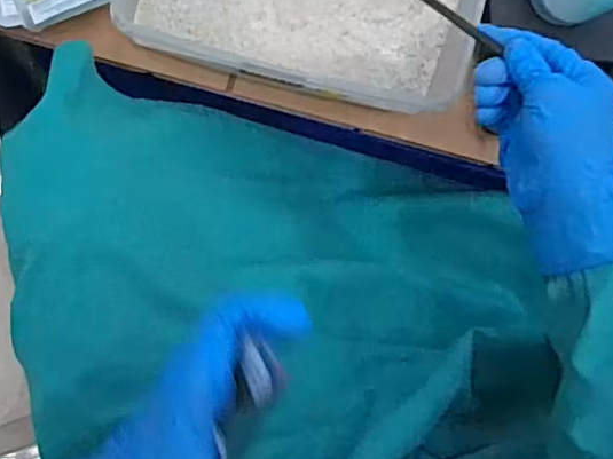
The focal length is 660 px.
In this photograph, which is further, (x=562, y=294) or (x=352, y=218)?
(x=352, y=218)

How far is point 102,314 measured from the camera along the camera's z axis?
1.427ft

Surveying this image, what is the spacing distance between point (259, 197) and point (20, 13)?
10.40 inches

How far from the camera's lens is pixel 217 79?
57.1 centimetres

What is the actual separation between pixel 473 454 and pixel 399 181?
0.251m

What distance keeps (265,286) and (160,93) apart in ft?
0.648

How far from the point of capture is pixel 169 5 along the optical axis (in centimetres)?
54.4

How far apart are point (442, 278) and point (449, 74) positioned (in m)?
0.172

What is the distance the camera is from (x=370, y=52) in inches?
22.27

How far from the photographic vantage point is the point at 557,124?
1.403 ft

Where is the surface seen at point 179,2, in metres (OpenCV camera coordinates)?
(-0.108, -0.194, 0.541)

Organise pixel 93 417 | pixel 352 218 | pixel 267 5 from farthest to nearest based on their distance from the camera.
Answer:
pixel 352 218
pixel 267 5
pixel 93 417

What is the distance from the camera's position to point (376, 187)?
0.662 meters

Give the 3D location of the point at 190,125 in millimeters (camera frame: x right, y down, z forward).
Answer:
(-98, -88, 546)

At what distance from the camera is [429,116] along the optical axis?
0.586 meters

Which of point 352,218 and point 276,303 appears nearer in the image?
point 276,303

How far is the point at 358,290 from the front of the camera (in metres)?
0.572

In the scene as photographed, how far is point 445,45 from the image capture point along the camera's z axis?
1.900 feet

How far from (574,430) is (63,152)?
0.352m

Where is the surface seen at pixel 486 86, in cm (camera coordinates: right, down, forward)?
(11.8, -9.8, 47.1)

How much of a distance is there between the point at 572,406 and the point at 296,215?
10.59 inches

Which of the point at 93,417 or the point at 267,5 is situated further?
the point at 267,5

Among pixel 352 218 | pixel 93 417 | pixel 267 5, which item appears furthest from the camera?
pixel 352 218
